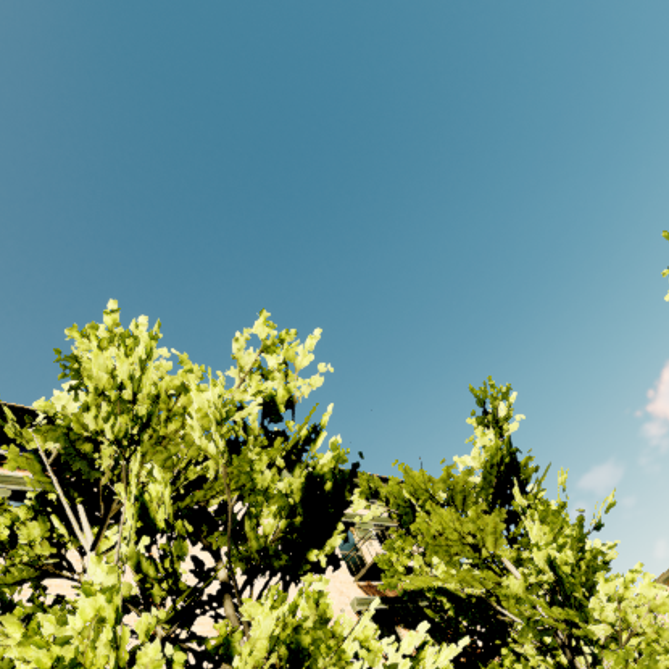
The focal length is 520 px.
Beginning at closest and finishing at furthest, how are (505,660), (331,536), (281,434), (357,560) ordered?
1. (331,536)
2. (281,434)
3. (505,660)
4. (357,560)

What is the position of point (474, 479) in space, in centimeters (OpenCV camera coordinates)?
(346, 362, 1202)

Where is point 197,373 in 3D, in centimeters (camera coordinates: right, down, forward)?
(-193, 63, 760)

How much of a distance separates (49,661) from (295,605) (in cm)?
222

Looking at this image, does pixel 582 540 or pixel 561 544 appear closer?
pixel 561 544

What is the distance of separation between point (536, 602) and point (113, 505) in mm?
6733

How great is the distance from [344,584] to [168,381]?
9051 millimetres

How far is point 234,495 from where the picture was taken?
24.4 feet

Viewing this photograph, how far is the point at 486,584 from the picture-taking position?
31.5ft

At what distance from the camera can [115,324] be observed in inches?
308

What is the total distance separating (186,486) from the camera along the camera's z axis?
718 centimetres

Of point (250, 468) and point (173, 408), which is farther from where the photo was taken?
point (173, 408)

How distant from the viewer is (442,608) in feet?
35.9

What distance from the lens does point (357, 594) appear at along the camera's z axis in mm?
13304

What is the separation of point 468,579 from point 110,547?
676 centimetres

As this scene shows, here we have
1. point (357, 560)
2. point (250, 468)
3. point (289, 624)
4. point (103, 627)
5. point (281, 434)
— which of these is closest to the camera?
point (103, 627)

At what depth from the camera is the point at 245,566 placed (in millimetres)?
5985

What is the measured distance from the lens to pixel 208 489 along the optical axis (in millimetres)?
6965

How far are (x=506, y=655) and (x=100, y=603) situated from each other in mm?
8996

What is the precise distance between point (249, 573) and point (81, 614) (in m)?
2.88

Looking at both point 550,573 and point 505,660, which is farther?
point 505,660

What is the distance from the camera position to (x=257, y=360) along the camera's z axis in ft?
27.9

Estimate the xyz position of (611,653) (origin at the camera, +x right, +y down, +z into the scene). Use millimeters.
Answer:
(4499, 5205, 7380)
